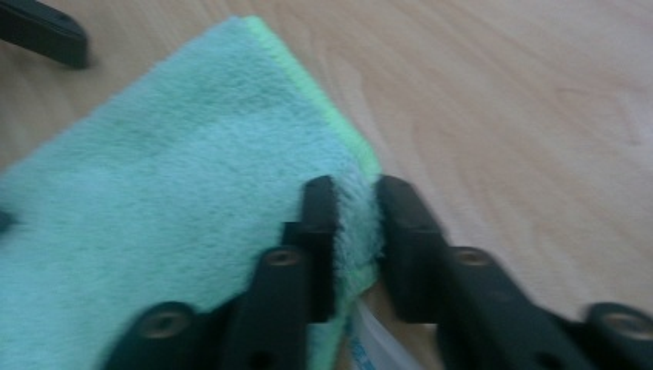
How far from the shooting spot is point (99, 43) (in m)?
0.164

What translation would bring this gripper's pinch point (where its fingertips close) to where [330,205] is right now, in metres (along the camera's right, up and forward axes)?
(-0.008, 0.001, -0.032)

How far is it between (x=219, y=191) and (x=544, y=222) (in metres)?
0.103

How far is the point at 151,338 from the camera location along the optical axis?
5.2cm

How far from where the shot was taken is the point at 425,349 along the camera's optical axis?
8.1 cm

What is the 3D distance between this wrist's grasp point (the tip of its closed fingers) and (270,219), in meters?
0.030

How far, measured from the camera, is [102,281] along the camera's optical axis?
91 mm

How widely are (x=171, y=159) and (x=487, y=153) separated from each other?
10.7 cm

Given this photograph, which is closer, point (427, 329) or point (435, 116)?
point (427, 329)

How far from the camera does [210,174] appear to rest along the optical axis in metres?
0.100

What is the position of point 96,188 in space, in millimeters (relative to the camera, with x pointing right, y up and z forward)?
(-69, -1, 101)

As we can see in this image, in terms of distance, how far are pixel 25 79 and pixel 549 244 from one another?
23.2 cm

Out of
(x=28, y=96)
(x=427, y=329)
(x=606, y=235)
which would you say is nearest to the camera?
(x=427, y=329)

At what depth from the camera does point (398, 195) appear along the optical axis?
85 mm

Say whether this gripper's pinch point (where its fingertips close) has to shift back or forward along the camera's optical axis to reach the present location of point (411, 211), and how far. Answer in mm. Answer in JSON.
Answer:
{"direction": "back", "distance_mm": 35}

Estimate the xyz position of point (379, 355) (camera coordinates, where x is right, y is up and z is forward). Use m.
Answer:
(0.013, -0.041, 0.081)

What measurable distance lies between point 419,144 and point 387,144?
1.2cm

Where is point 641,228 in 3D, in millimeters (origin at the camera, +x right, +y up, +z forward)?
(99, -14, 104)

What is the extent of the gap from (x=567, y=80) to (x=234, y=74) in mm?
125

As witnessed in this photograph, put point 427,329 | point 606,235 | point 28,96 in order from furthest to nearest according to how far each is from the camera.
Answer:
point 28,96
point 606,235
point 427,329

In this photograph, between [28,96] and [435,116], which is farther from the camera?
[28,96]

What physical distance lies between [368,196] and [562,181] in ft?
0.239

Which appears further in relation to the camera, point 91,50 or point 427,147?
point 91,50

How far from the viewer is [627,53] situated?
0.131 m

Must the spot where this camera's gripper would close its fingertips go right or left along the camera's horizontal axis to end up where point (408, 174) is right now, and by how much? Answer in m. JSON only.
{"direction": "right", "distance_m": 0.021}

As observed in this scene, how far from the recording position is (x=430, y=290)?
2.79 inches

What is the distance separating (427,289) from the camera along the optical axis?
0.233ft
